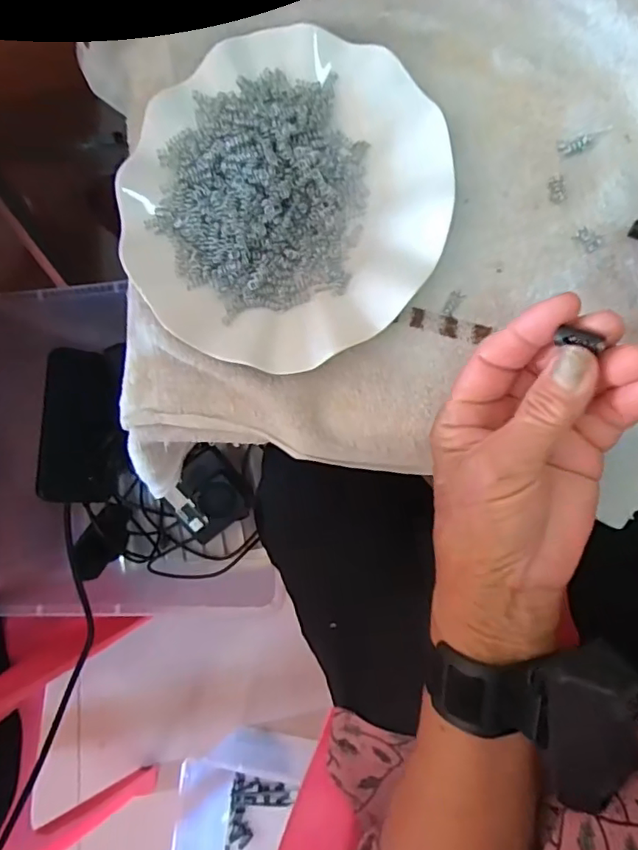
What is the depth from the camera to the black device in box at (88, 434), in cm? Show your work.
Edges: (82, 350), (82, 504)
Physical size parallel to the image plane ≈ 17.0 cm
Size in the image = 504 - 350 = 154 px
Focal length ≈ 570 px
Depth = focal length · physical size / size in the image = 570 · 17.0 / 154 = 62.9 cm
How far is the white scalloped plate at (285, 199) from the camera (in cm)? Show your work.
Edges: (285, 26), (285, 374)
Physical size parallel to the image plane ≈ 19.4 cm
Size in the image = 374 - 26 = 348 px
Depth = focal length · physical size / size in the image = 570 · 19.4 / 348 = 31.8 cm
